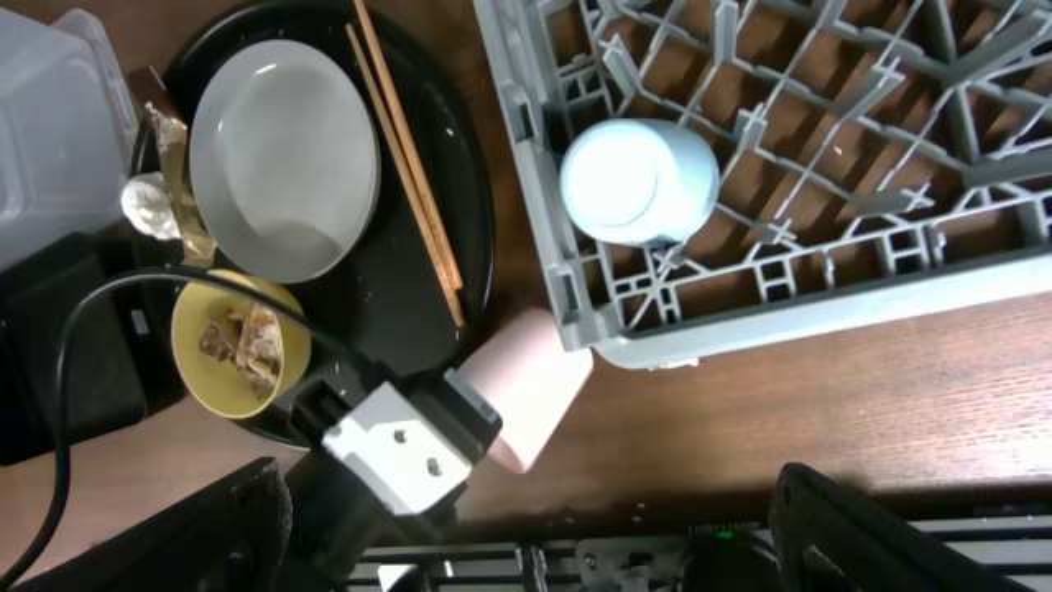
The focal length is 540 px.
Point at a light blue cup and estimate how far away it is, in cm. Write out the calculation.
Position in the image: (640, 180)
Opposite edges: (639, 119), (639, 245)
Apparent size = 245 − 119 = 126 px
Actual size ≈ 5.8 cm
Depth = focal length × actual size / apparent size = 540 × 5.8 / 126 = 24.9 cm
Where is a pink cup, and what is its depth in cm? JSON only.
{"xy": [530, 385], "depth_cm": 30.6}
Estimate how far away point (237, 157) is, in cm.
45.2
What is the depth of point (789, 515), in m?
0.088
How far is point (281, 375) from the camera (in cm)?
41.6
